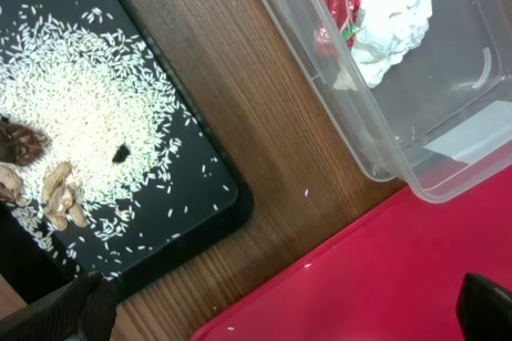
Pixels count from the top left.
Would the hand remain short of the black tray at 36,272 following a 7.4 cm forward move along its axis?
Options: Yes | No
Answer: Yes
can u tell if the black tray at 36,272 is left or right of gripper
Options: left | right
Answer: left
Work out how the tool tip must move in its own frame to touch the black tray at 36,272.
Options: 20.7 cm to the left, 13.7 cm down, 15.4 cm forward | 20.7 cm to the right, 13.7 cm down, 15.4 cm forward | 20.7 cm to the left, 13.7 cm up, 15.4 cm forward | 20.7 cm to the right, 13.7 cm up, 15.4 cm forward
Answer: 20.7 cm to the left, 13.7 cm down, 15.4 cm forward
